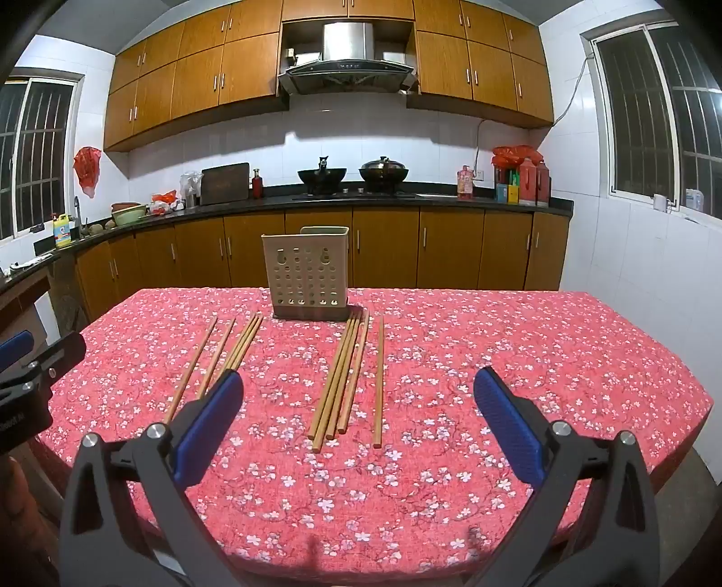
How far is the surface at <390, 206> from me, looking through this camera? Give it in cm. About 149 centimetres from the camera.
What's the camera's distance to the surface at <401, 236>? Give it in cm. The depth is 156 centimetres.
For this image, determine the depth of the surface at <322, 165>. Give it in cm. I'd estimate 155 centimetres.
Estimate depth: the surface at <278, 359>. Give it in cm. Looks like 35 centimetres.
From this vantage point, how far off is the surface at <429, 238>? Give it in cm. Its depth is about 157 centimetres.
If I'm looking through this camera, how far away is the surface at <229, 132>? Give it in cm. I'd say 174 centimetres.
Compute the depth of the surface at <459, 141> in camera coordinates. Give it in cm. Estimated at 186 centimetres.
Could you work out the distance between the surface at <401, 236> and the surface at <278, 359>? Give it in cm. Close to 132 centimetres.
